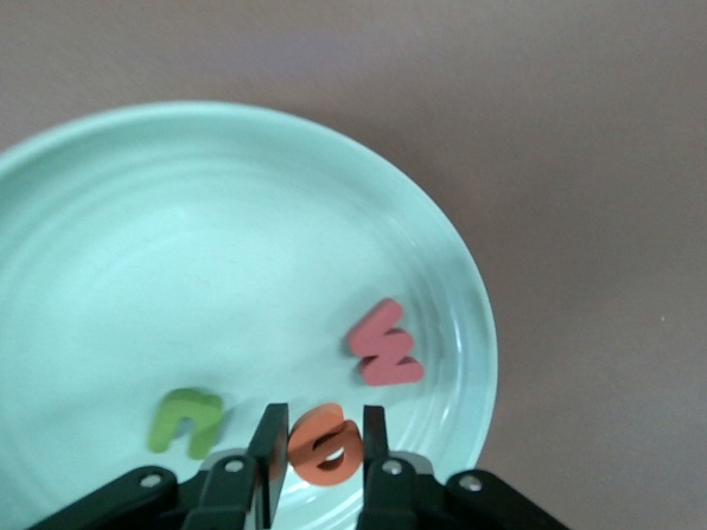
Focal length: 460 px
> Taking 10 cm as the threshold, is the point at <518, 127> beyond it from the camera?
Yes.
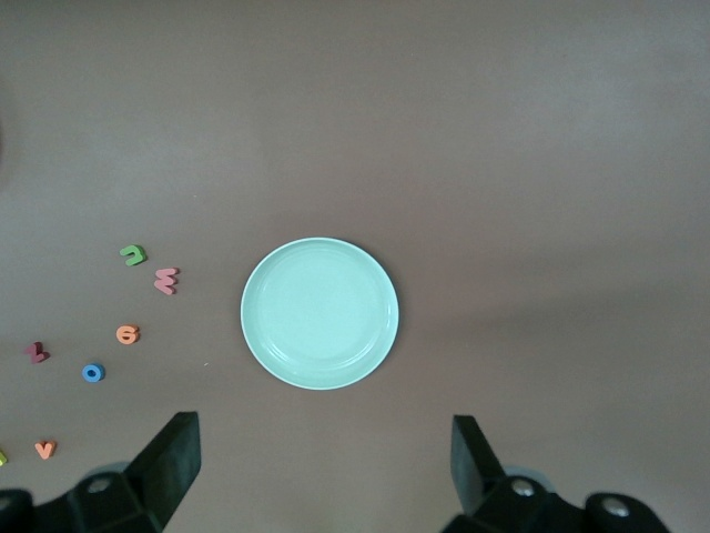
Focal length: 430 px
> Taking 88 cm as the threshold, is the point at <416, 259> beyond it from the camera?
No.
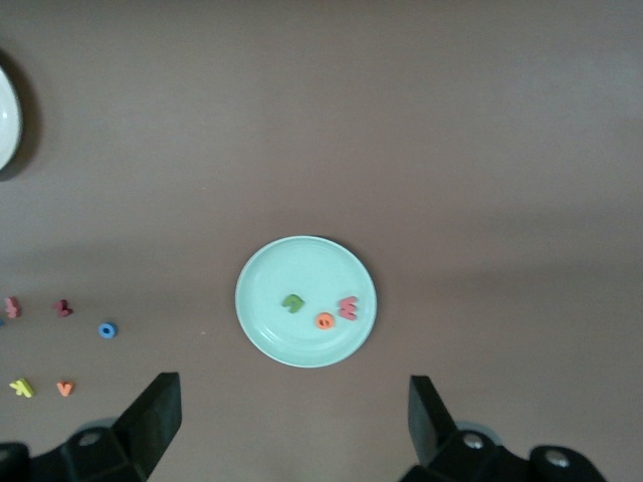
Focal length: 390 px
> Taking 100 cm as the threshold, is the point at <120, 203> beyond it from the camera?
No.
